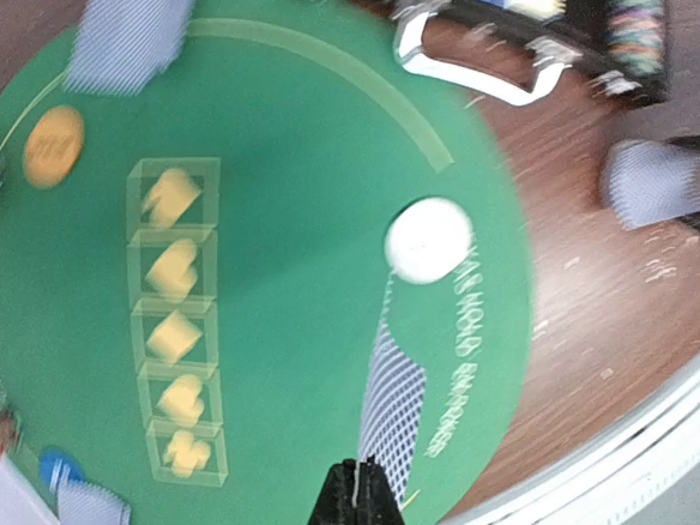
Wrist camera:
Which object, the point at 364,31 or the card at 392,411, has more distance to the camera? The point at 364,31.
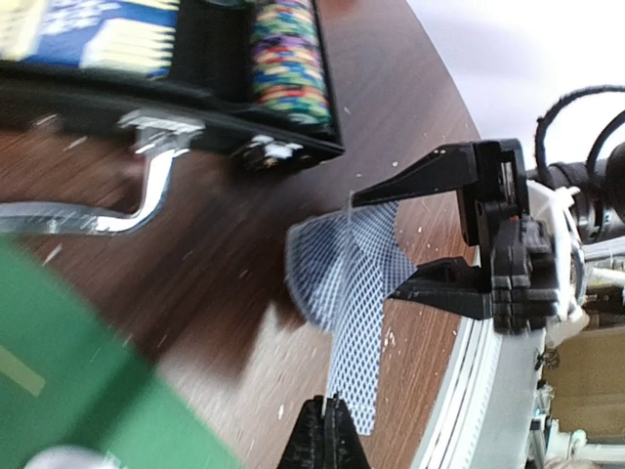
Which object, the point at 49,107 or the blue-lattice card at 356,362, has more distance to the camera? The blue-lattice card at 356,362.
